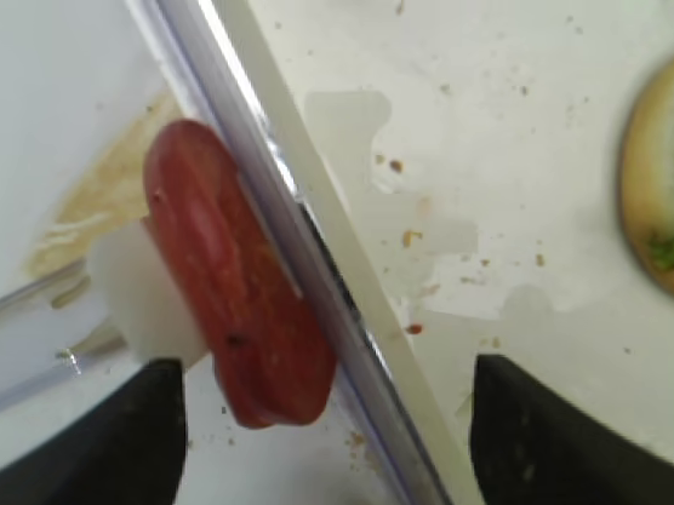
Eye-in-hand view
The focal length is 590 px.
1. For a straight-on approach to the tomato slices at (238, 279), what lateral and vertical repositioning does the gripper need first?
0.9 in left, 0.5 in up
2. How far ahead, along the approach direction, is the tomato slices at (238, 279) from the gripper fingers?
1.3 in
